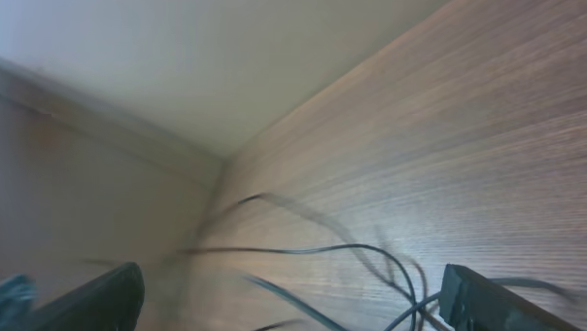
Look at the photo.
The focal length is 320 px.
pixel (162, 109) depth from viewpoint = 87.6cm
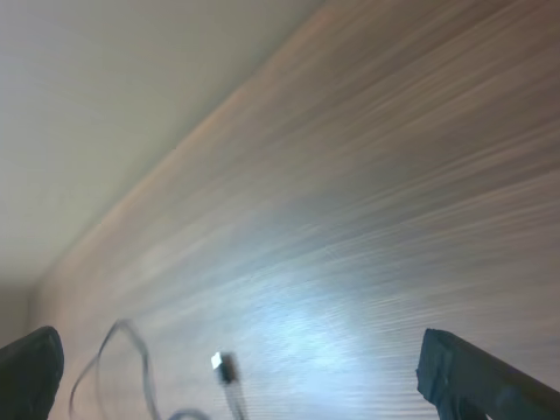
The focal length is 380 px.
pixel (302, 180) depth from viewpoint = 36.3cm
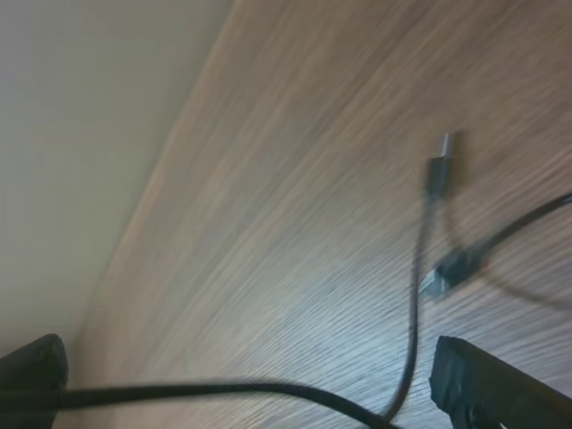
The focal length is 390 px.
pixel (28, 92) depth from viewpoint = 42.8cm
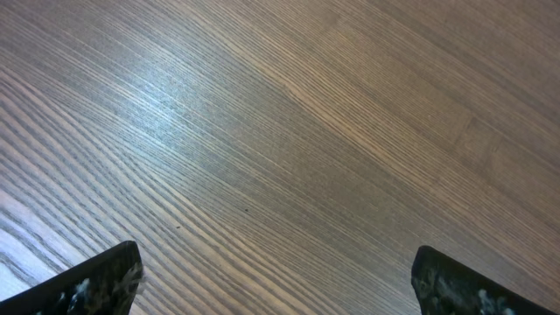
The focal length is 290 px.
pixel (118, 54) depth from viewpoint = 23.8cm
